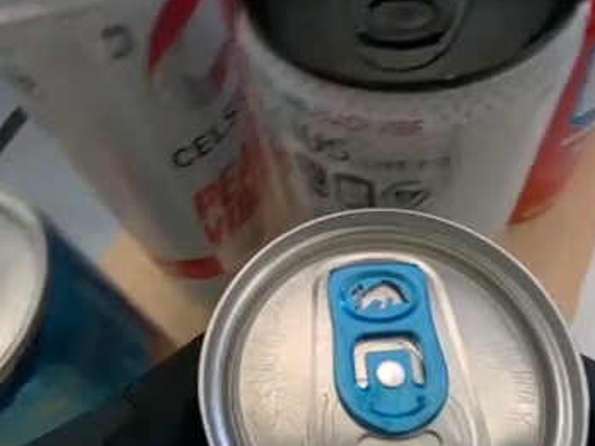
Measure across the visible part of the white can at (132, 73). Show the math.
Actual span ~ 5.1 cm
Endpoints: (52, 132), (223, 8)
Apparent span = sqrt((223 - 52)**2 + (132 - 8)**2) = 211 px
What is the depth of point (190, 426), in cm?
7.6
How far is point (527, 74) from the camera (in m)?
0.08
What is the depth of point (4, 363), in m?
0.10
